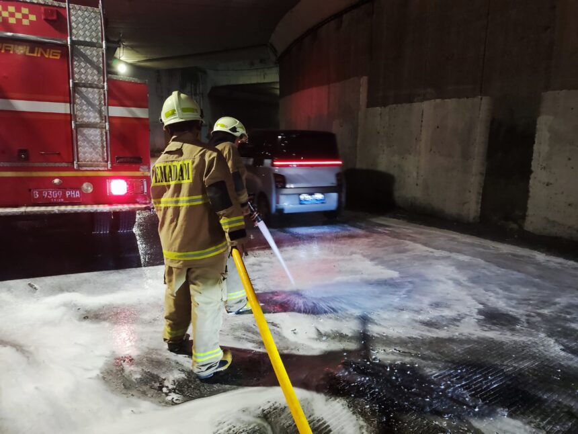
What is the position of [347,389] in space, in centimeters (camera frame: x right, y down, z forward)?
(41, 122, 293)

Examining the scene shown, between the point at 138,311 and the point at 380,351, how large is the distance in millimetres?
2385

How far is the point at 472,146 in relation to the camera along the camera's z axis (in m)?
8.05

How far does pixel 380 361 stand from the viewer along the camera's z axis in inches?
130

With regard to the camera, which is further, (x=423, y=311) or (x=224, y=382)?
(x=423, y=311)

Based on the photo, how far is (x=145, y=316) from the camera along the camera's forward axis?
4062 mm

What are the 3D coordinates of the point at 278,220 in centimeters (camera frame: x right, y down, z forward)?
(-23, 8, 930)

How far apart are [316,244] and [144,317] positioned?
3673mm

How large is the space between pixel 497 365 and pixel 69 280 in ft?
15.3

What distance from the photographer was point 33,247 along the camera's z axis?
21.6 ft

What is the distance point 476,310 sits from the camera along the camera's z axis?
4.38 meters

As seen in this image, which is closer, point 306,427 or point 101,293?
point 306,427

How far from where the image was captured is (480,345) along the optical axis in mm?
3605

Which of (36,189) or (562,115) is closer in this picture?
(36,189)

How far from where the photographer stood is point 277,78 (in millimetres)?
23438

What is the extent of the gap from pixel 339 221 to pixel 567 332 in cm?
581

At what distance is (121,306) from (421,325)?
3.00 meters

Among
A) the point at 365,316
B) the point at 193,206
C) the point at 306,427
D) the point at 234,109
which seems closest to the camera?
the point at 306,427

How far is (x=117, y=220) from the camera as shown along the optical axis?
20.9ft

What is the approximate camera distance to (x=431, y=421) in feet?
8.56

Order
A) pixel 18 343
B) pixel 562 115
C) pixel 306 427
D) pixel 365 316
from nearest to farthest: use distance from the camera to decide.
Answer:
1. pixel 306 427
2. pixel 18 343
3. pixel 365 316
4. pixel 562 115

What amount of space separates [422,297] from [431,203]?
4.87 metres

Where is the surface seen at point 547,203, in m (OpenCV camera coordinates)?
(4.31, -0.22, 6.93)
